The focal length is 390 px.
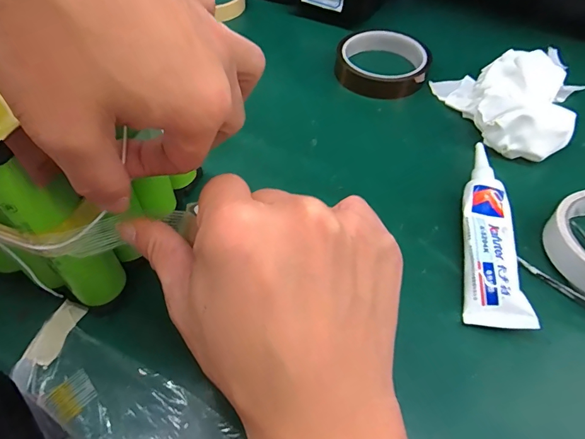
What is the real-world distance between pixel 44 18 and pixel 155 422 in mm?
194

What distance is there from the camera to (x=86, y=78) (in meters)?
0.111

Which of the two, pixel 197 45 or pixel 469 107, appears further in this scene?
pixel 469 107

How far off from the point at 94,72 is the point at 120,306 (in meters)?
0.178

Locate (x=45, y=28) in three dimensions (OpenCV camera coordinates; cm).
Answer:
(-6.7, -5.2, 10.2)

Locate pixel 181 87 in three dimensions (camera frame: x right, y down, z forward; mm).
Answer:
(-37, -44, 128)

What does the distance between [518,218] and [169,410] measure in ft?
0.884

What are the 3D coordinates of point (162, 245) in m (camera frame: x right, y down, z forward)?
(-0.059, 0.012, 0.174)

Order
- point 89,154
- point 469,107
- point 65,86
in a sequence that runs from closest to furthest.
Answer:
point 65,86 → point 89,154 → point 469,107

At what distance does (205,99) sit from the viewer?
136 millimetres

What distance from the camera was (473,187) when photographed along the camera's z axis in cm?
29.4

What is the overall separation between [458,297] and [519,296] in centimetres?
3.3

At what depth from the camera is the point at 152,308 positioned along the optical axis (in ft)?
0.816

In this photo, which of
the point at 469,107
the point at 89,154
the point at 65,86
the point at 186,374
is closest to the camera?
the point at 65,86

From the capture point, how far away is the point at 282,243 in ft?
0.425

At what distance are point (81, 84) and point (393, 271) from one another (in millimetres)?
127

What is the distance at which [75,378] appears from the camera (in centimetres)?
21.6

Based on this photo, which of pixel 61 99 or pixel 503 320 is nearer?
pixel 61 99

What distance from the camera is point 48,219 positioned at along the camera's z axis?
0.564 feet

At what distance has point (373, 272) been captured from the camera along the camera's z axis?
150 millimetres

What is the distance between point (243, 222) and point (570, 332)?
8.96 inches

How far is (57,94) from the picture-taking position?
112 mm

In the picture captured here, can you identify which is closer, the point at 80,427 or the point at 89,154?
the point at 89,154
